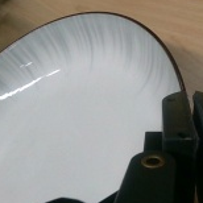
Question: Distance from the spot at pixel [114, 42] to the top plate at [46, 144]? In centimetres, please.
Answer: 8.2cm

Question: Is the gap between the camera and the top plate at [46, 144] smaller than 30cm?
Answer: yes

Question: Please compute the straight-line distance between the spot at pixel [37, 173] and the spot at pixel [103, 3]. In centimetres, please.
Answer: 16.0cm

